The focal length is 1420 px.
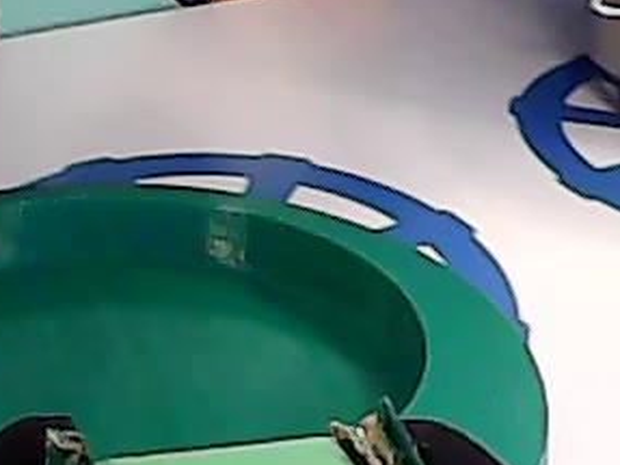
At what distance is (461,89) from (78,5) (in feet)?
0.313

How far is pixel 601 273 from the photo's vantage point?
242 mm

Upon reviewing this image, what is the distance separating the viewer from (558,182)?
0.899 feet

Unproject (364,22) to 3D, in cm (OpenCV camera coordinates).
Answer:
(1.3, -5.2, 35.2)

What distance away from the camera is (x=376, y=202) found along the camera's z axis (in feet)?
0.861

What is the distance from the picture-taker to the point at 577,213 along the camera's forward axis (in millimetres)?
262

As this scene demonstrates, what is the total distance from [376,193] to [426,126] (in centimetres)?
3.5

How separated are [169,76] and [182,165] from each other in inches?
1.91

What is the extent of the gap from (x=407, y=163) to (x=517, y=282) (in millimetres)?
49

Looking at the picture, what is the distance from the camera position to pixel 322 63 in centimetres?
32.6

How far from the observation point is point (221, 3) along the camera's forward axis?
0.362 meters

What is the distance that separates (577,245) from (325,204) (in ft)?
0.151

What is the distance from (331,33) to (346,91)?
37 millimetres

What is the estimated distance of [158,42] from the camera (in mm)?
334

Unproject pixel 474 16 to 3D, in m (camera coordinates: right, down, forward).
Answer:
(0.042, -0.055, 0.362)

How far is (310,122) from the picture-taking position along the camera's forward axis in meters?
0.295

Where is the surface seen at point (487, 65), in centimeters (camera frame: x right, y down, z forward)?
(4.1, -3.9, 33.1)

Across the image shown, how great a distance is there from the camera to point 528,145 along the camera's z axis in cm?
28.9
